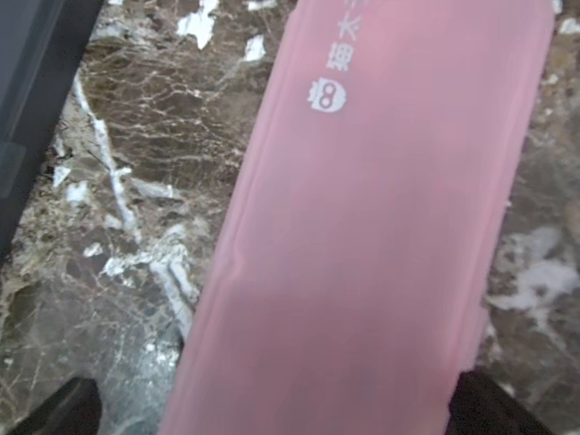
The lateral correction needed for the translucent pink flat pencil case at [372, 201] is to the right.
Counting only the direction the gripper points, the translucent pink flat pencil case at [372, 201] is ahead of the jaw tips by 1.2 in.
